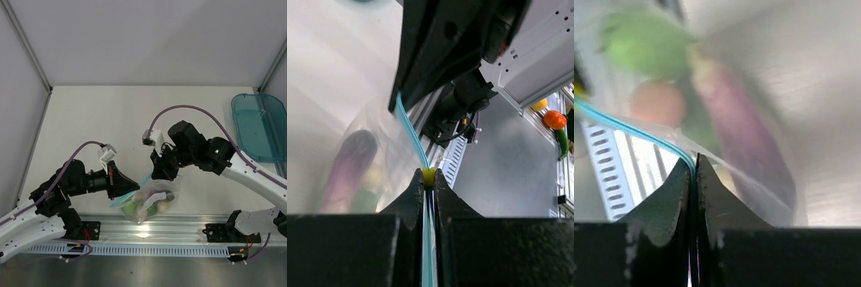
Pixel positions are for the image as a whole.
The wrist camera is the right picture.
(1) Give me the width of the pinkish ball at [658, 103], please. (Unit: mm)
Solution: 44 millimeters
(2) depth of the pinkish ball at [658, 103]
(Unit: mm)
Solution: 406 millimeters
